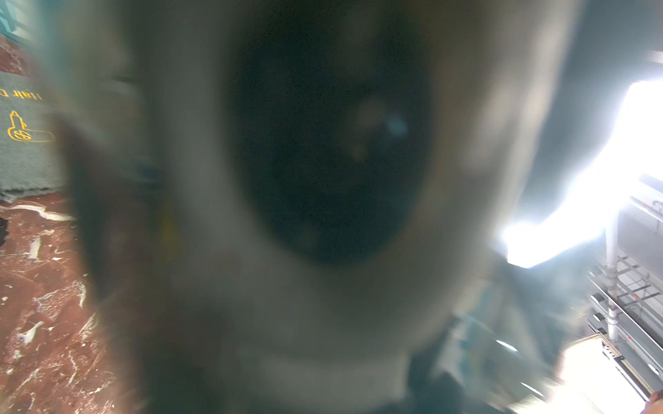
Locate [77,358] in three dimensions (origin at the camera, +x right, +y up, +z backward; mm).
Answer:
(-336, -189, -308)

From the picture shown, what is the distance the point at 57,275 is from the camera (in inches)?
13.17

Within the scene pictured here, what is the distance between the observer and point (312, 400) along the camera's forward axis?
0.063 meters

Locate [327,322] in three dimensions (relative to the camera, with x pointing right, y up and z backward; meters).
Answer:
(-0.001, -0.020, -0.043)

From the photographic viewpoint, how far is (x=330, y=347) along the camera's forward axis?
0.043 m

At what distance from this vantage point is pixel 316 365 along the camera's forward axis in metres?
0.042

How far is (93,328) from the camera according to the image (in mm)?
334

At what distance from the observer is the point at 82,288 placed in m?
0.348

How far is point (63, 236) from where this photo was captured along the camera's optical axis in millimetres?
362

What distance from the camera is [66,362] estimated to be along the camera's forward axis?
299mm

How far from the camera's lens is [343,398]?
0.064 meters

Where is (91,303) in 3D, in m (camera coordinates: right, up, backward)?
(-0.358, -0.137, -0.347)
